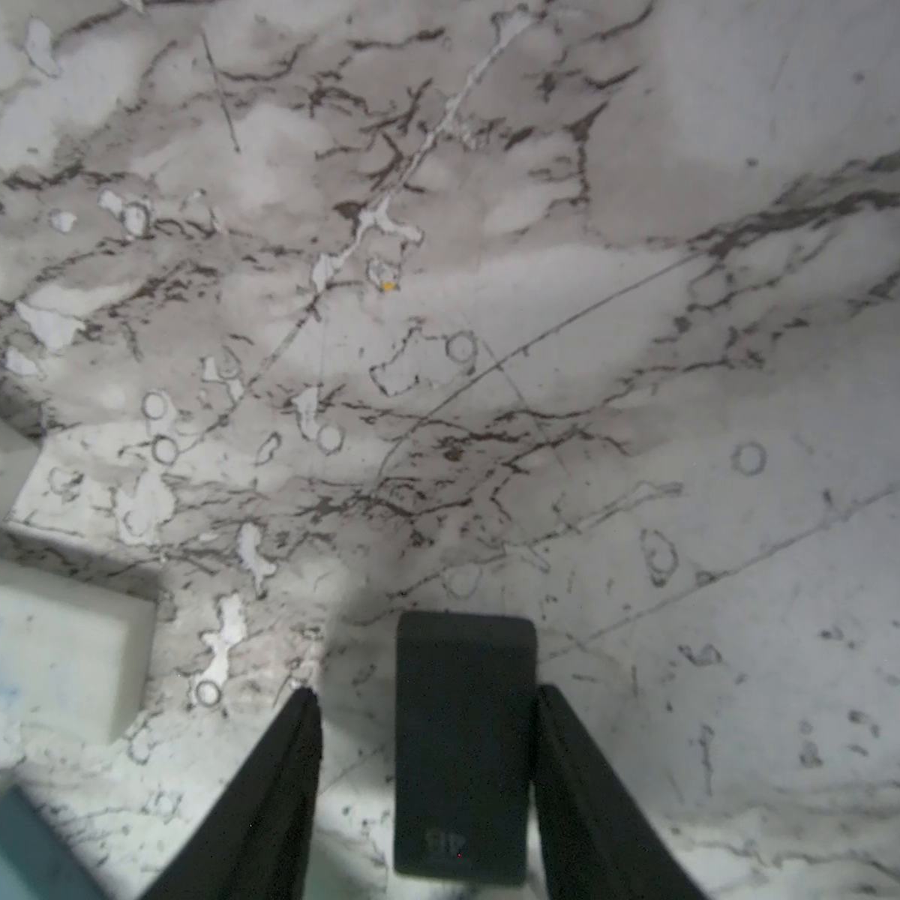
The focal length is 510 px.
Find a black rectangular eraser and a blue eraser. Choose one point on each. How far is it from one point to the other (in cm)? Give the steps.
Black rectangular eraser: pixel (462, 658), depth ≈ 8.8 cm
Blue eraser: pixel (7, 860), depth ≈ 10.2 cm
Offset in the image plane ≈ 10.1 cm
Depth offset = 10.2 − 8.8 = 1.4 cm
Distance = √(offset in the image plane² + depth offset²) = √(10.1² + 1.4²) = 10.2 cm
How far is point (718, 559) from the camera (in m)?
0.092
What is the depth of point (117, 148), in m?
0.093
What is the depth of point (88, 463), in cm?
10.1
